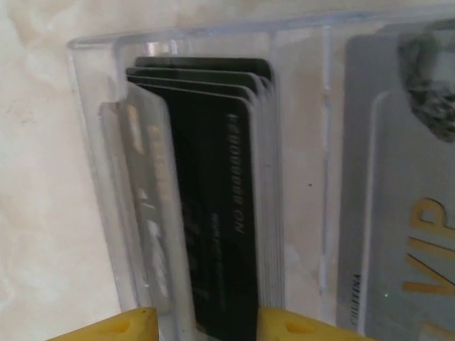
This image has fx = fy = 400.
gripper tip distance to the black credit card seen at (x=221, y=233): 2.3 cm.
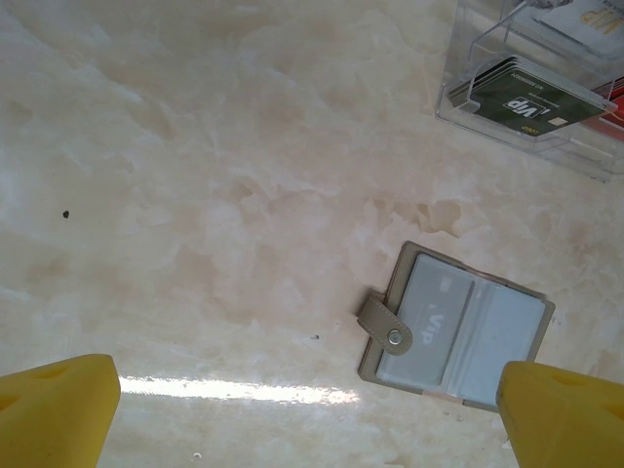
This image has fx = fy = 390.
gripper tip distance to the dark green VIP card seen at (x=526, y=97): 25.4 cm.
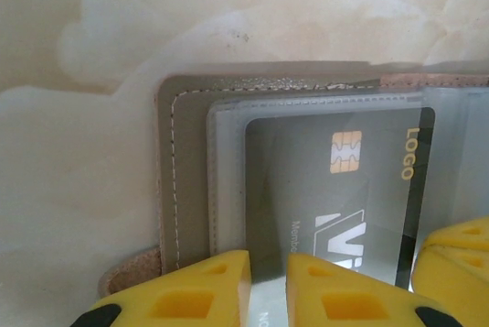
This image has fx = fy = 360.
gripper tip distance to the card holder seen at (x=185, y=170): 3.4 cm.
